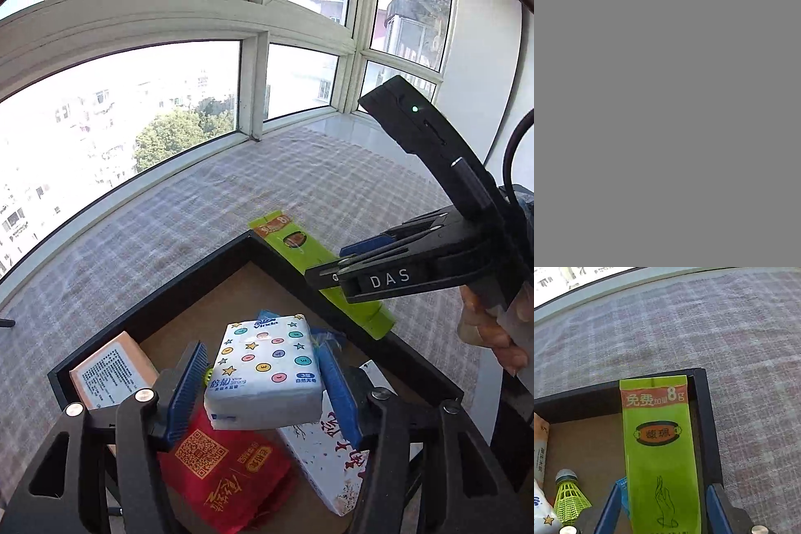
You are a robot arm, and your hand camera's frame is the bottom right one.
Query: At what distance from the camera does the green shuttlecock at column 569, row 497 appear? (in millimeters)
Result: 203 millimetres
Query: the depth at the green hand-cream tube at column 663, row 479? (in millimeters)
Result: 112 millimetres
Query: From where the camera sits, does pixel column 680, row 335 lie nearer than pixel column 602, row 414? True or false?
Result: False
Query: Pixel column 592, row 417 is how far from the camera? (in millimeters)
Result: 283 millimetres
Query: is pixel column 572, row 332 more distant from the lens than pixel column 694, row 430
True or false?
Result: True
